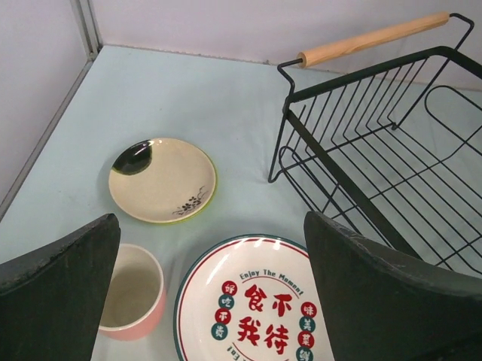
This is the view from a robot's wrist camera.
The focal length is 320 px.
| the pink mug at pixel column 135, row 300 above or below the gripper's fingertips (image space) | below |
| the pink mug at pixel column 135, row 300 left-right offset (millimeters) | 88 to the left |
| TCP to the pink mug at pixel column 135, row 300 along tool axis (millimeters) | 48 |
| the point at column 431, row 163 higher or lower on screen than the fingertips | higher |
